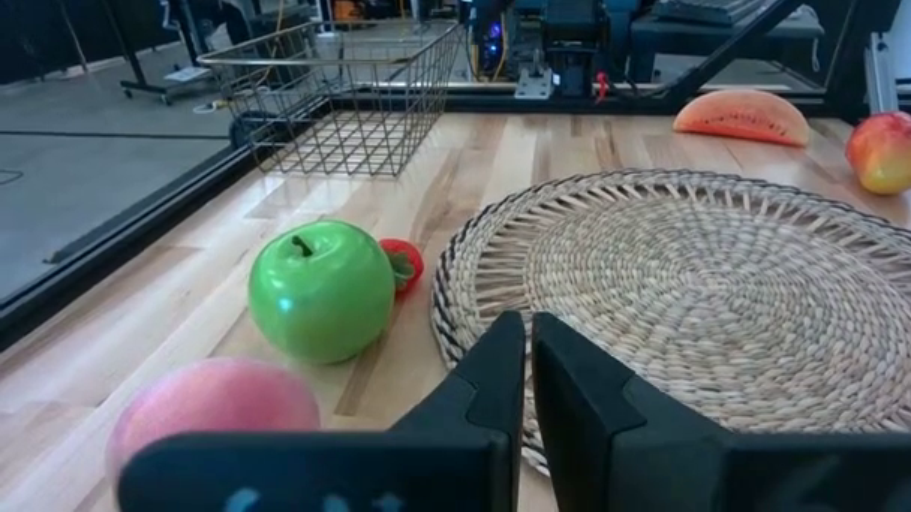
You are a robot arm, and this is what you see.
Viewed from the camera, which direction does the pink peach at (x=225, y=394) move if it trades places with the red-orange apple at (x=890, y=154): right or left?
right
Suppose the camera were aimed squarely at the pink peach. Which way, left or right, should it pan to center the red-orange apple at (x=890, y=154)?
right
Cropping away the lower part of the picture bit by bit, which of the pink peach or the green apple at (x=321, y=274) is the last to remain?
the green apple
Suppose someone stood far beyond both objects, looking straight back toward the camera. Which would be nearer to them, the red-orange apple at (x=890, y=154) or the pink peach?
the red-orange apple
